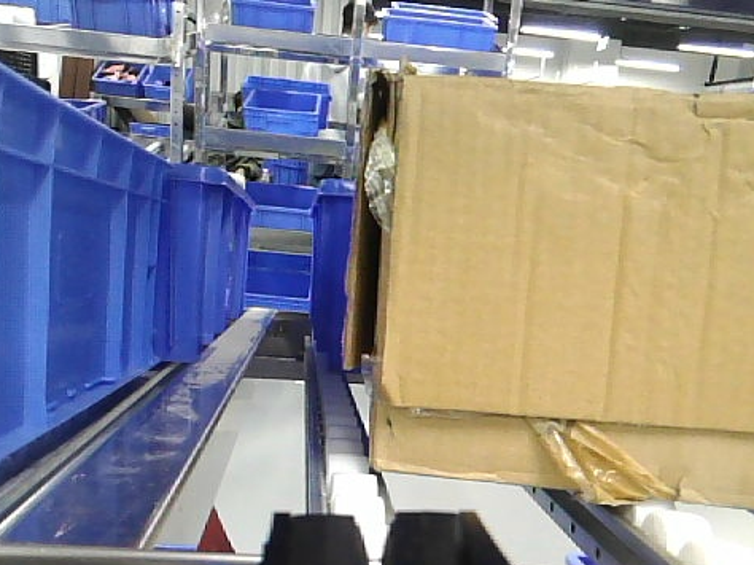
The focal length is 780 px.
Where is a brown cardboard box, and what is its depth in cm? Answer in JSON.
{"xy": [630, 293], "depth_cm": 36.3}
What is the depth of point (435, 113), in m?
0.36
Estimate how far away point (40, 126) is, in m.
0.34
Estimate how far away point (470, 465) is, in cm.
38.1
